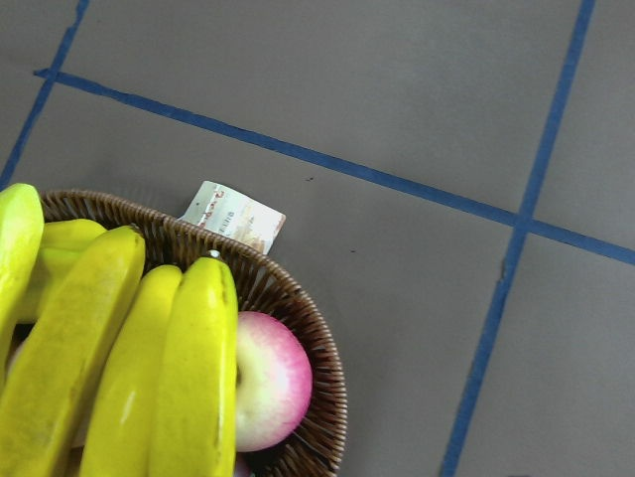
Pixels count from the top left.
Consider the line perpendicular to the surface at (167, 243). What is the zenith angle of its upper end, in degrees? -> 48
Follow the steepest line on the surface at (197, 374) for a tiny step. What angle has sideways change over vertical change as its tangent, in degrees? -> 76
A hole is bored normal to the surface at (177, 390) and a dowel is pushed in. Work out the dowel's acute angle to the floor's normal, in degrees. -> 10
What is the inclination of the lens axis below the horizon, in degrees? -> 80
